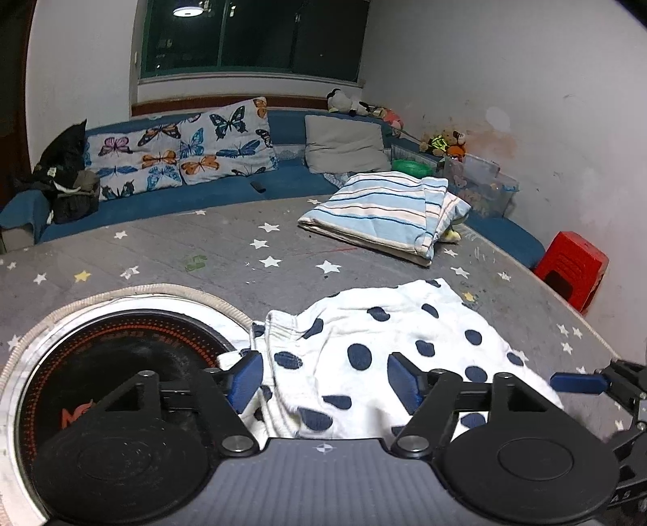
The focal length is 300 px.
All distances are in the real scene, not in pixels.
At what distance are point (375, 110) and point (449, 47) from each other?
2.727 feet

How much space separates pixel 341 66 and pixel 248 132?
1.627 m

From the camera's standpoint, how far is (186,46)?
171.2 centimetres

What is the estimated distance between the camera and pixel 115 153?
1254mm

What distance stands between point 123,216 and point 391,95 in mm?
2338

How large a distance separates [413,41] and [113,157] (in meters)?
2.376

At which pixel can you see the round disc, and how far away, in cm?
(101, 356), 21.4 cm

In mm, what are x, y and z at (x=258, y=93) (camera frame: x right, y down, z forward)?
(-569, -1575, 2091)

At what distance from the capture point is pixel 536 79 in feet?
3.668

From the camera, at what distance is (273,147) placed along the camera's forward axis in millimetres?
1787

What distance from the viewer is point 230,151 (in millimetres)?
1589

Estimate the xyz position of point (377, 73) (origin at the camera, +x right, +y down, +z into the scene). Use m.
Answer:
(0.482, -1.994, 2.320)

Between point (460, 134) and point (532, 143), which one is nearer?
point (532, 143)

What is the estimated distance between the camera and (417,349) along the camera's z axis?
237mm

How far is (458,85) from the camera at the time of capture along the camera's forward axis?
163.5 centimetres

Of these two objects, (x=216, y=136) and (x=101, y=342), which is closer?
(x=101, y=342)

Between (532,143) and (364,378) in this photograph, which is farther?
(532,143)

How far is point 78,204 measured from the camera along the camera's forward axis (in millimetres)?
999
